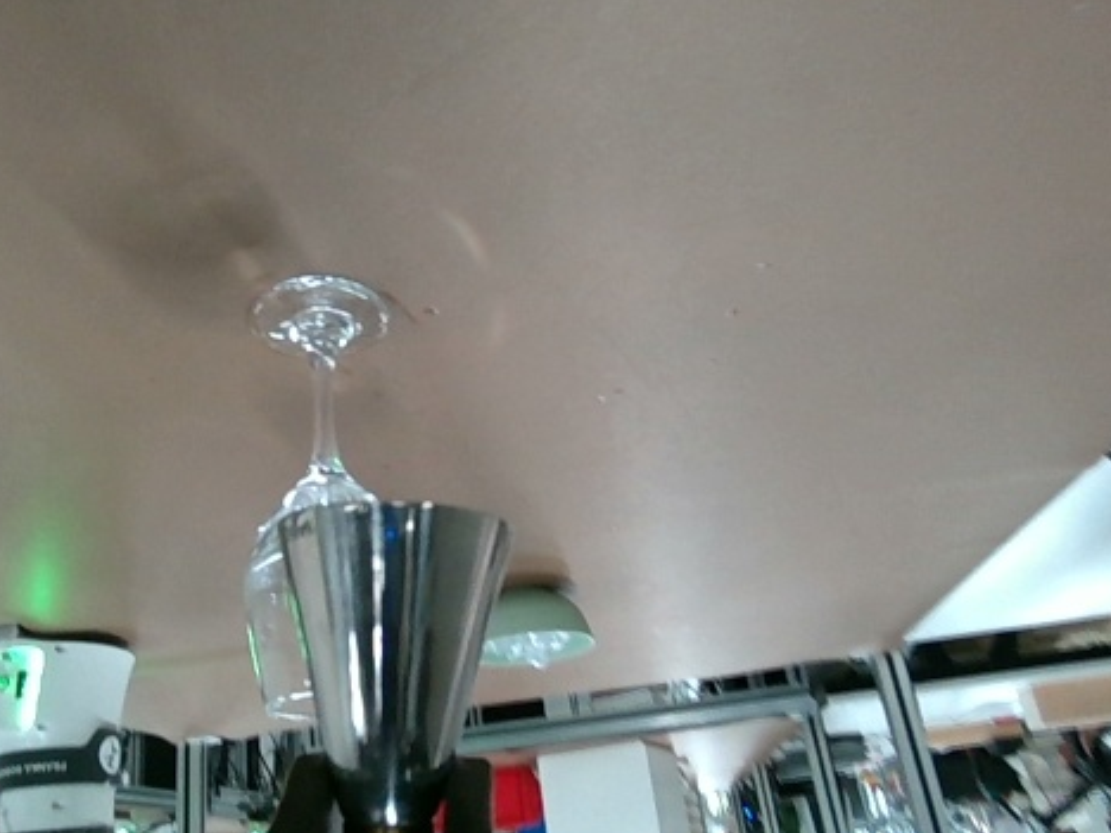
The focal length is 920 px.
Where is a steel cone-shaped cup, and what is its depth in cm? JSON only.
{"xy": [395, 582], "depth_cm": 13.7}
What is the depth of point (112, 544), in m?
0.724
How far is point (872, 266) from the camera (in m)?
0.470
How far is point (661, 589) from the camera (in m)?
0.998
